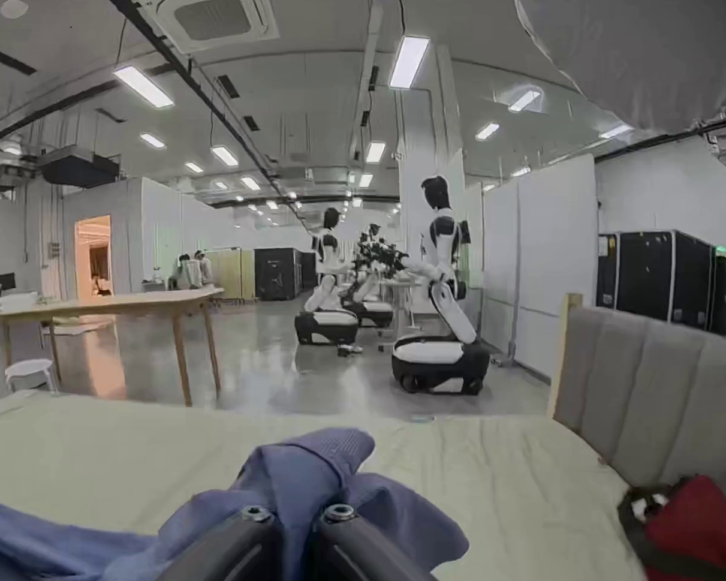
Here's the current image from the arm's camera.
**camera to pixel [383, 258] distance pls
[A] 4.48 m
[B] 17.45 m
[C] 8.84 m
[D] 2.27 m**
D

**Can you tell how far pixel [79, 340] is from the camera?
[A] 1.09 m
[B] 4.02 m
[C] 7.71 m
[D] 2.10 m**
B

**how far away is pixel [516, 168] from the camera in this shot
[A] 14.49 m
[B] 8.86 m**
B

